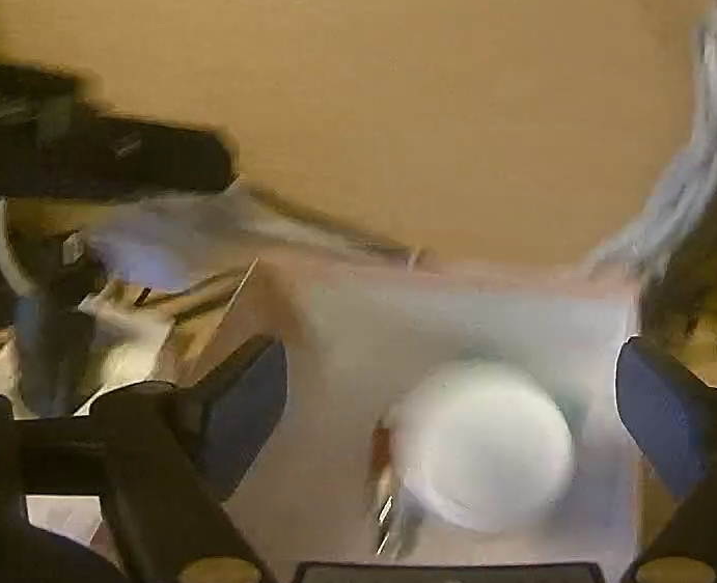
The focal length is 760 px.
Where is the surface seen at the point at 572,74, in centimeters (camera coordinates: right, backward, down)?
(11.2, -38.8, -11.3)

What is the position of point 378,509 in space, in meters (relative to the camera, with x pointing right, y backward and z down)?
(0.008, -0.362, 0.104)

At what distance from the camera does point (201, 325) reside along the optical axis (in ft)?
1.573

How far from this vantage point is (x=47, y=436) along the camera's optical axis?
0.089 meters

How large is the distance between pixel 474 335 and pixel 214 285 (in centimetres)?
16.8

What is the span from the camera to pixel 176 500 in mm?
76

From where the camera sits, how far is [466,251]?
1.555 ft

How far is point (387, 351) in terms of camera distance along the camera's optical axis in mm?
416

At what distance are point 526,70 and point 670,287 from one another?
0.484ft

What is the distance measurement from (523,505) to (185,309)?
251mm

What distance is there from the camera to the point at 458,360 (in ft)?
1.340

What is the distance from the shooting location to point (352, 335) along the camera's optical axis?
42.6 cm

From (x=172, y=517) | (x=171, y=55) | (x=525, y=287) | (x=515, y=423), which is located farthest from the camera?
(x=171, y=55)

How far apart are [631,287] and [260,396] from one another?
11.10 inches

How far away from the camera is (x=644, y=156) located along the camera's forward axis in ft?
1.333

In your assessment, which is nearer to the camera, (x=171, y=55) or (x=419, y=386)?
(x=419, y=386)

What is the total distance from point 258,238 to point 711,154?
0.258 metres

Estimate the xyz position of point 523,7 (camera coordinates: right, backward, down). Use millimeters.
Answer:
(83, -373, -144)

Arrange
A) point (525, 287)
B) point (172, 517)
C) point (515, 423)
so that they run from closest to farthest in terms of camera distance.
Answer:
point (172, 517) < point (515, 423) < point (525, 287)

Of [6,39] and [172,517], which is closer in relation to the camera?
[172,517]

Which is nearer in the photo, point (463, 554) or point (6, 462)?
point (6, 462)

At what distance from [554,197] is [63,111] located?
1.065 feet

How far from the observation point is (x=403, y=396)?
392mm
